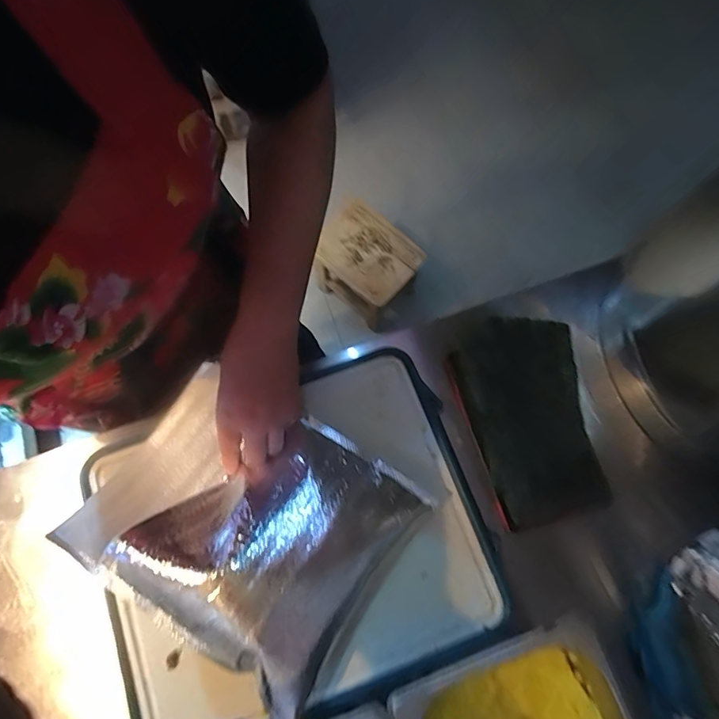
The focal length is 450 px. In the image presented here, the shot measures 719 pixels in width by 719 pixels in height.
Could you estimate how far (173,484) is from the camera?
45.1 cm

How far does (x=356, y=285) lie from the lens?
1185 millimetres

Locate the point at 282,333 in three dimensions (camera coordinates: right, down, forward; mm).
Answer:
(-68, -22, 396)

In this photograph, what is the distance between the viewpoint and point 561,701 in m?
0.377

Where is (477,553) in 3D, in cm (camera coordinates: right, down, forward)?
(11.7, 19.4, 44.1)

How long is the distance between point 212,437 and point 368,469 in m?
0.166

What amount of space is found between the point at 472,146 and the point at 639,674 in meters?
1.541

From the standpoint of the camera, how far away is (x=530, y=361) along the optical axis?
49.9 cm

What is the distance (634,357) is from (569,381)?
0.070 m

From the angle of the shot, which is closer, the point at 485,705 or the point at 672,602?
the point at 485,705

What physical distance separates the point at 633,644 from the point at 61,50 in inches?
24.01

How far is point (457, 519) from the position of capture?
0.450 meters

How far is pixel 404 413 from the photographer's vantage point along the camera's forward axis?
481mm

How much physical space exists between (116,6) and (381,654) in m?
0.498

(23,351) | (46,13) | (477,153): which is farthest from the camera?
(477,153)

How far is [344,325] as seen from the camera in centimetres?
135.8

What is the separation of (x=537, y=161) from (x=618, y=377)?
1099 millimetres

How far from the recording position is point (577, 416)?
0.479m

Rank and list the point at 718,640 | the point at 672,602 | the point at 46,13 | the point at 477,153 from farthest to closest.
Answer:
1. the point at 477,153
2. the point at 672,602
3. the point at 718,640
4. the point at 46,13

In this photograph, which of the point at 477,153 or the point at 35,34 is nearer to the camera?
the point at 35,34

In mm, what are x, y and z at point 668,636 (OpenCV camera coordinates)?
(294, 263, 417)

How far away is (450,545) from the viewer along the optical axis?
0.441 metres
